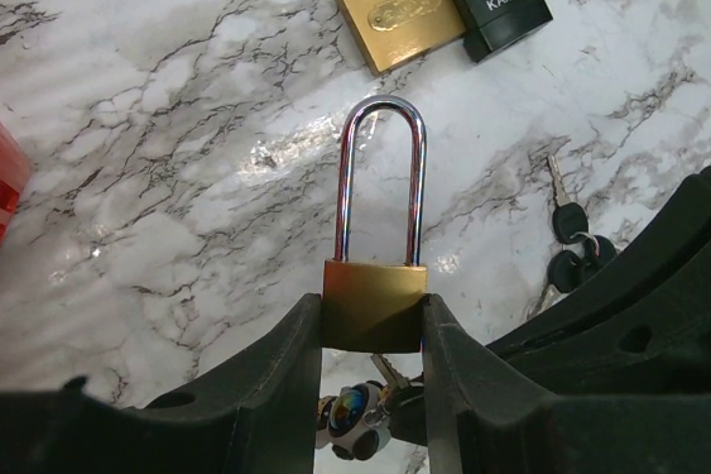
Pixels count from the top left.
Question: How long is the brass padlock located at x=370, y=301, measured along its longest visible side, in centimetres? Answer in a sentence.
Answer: The overall length of the brass padlock located at x=370, y=301 works out to 7.2 centimetres.

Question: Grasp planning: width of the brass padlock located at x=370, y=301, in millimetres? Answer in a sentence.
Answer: A gripper closing on the brass padlock located at x=370, y=301 needs an opening of about 24 millimetres.

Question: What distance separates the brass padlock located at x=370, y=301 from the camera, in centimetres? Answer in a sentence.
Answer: From the lens, the brass padlock located at x=370, y=301 is about 14.1 centimetres away.

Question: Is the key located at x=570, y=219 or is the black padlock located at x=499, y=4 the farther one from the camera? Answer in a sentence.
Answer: Of the key located at x=570, y=219 and the black padlock located at x=499, y=4, the one farther from the camera is the key.

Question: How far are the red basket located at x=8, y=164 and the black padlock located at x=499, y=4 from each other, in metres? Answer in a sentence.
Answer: distance from the red basket located at x=8, y=164 to the black padlock located at x=499, y=4 is roughly 0.260 metres

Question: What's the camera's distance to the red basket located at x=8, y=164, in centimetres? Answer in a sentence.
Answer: The red basket located at x=8, y=164 sits 18.2 centimetres from the camera.

